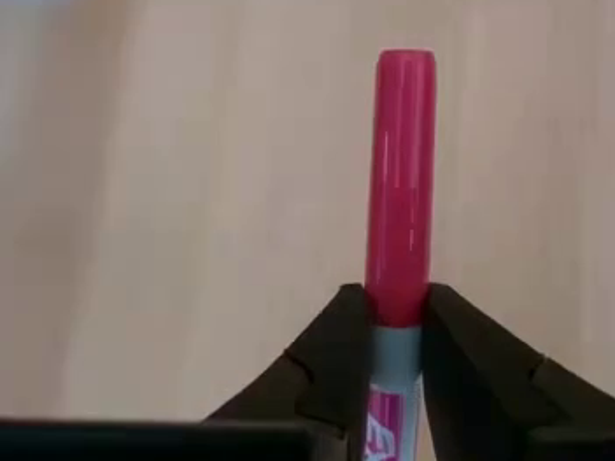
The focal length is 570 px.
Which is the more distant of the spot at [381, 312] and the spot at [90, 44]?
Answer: the spot at [90, 44]
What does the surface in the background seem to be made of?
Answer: It looks like pale wood or a wood-look material.
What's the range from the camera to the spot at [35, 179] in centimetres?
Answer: 24.8 centimetres
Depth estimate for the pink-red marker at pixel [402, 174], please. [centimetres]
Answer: 9.8 centimetres
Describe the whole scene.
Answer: Two dark gripper fingers come up from the bottom of the view and close around a glossy pink-red marker with a pale band and a printed lower part. Behind it is a blurry, pale beige surface, with a darker shadowy area toward the left.
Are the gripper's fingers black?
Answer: Yes, the gripper's fingers are black.
